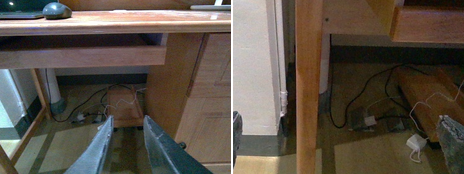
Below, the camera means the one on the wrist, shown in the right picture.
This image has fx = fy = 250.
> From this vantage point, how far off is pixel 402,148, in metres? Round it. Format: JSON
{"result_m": 0.99}
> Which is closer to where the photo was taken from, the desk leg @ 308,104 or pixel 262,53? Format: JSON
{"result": "desk leg @ 308,104"}
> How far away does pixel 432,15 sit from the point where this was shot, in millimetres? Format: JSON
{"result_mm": 335}
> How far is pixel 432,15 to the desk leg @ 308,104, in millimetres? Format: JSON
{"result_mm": 242}
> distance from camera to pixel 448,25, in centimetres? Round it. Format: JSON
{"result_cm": 35}
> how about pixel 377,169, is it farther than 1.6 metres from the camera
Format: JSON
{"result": false}
